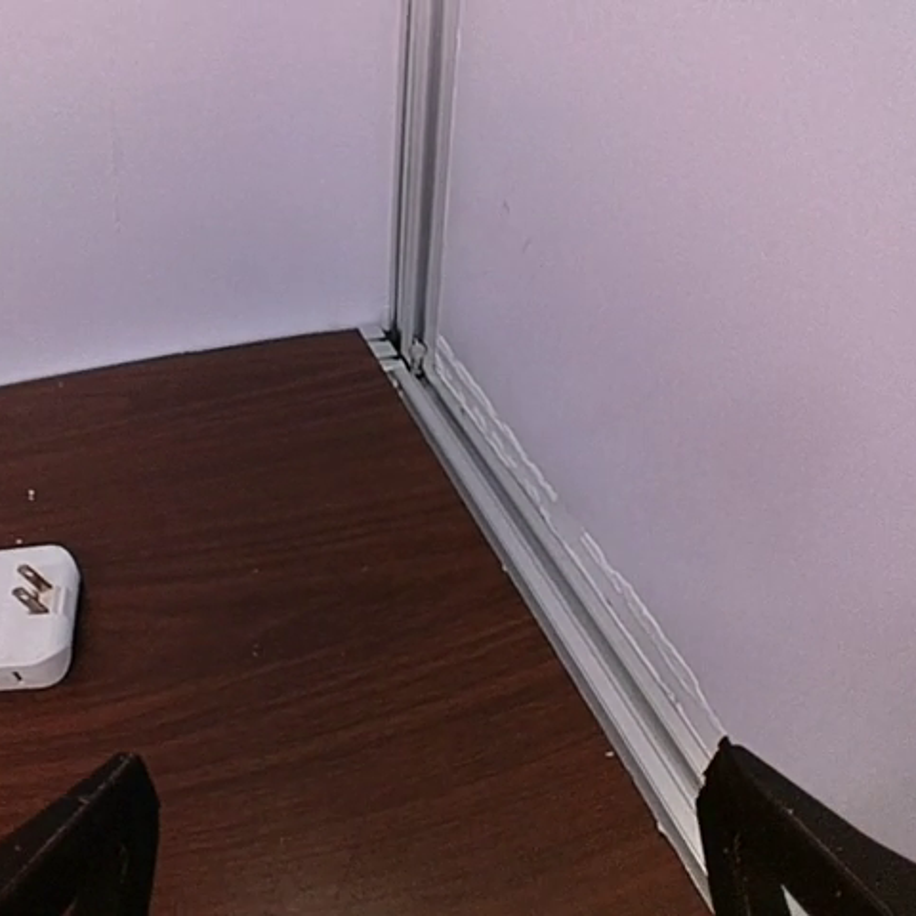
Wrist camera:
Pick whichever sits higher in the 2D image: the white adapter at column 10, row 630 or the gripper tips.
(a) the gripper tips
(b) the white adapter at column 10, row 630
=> b
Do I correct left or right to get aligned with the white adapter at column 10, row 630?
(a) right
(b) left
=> b
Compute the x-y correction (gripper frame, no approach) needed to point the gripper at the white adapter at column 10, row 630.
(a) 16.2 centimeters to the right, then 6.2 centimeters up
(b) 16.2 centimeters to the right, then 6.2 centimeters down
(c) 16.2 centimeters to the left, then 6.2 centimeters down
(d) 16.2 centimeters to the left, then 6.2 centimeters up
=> c
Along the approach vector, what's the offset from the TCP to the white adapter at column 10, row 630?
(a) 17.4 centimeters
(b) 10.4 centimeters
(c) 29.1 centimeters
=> b
